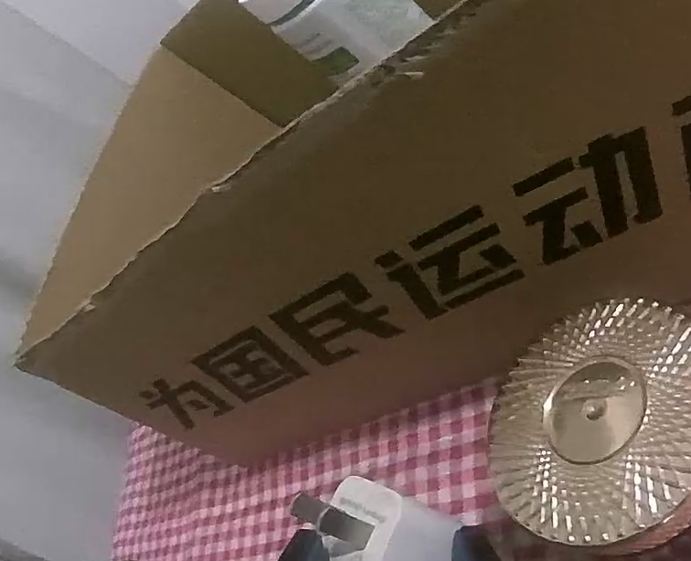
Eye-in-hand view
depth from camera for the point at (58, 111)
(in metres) Around 1.295 metres.
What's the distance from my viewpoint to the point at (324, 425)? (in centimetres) Estimated at 24.2 centimetres.
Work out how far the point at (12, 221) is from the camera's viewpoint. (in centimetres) Around 117.5 centimetres.
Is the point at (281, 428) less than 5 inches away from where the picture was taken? No
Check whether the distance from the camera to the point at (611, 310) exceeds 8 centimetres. Yes
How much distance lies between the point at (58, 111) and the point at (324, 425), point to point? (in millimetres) I get 1273 millimetres.
